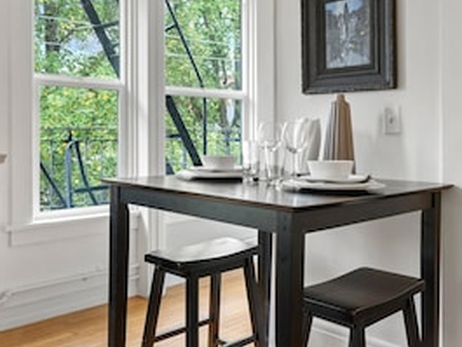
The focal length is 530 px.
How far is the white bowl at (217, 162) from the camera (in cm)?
224.0
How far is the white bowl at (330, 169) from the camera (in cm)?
184.9
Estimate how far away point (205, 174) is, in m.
2.159
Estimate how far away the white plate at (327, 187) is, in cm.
179.3
